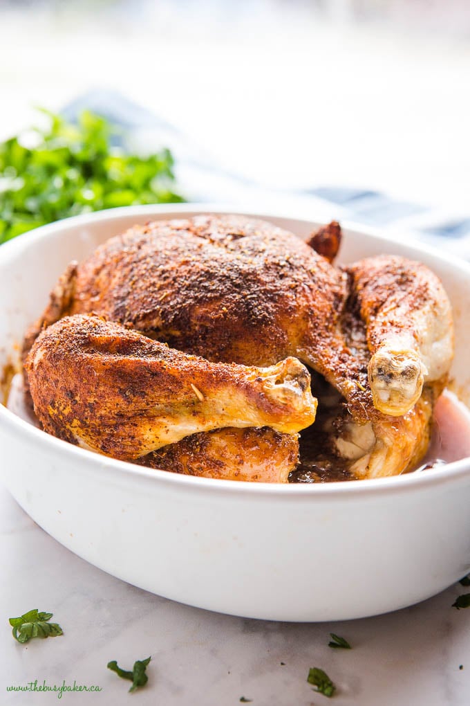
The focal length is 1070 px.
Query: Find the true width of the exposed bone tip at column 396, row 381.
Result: 1.0 in
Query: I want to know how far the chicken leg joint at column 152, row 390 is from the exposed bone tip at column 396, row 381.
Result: 4.4 in
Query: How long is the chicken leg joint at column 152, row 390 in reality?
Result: 5.2 in
